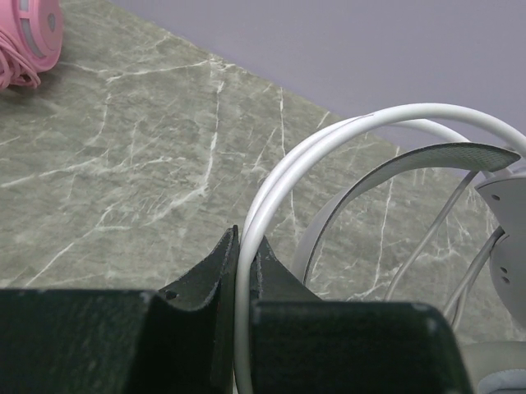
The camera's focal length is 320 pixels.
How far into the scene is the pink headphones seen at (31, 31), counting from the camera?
It's about 291 millimetres away.
